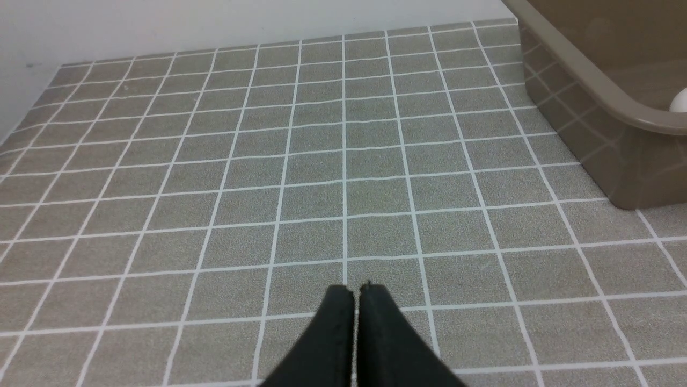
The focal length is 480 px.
How much greater is the camera distance to the spot at (416, 183) than to the spot at (172, 342)?
A: 12.1 cm B: 3.8 cm C: 5.6 cm D: 8.3 cm
D

Between the spot at (207, 202) and the spot at (408, 40), how far is it?
A: 94.2 cm B: 29.9 cm C: 16.9 cm D: 53.1 cm
B

What's the camera's distance to the spot at (207, 202)?
A: 11.8 cm B: 6.8 cm C: 36.1 cm D: 20.7 cm
C

Give an estimate of the distance between the spot at (595, 287) and the spot at (172, 342).
A: 49.6 cm B: 24.2 cm
B

Need depth of the spot at (595, 287) from the camera.
A: 27.7 cm B: 82.4 cm C: 47.8 cm
A

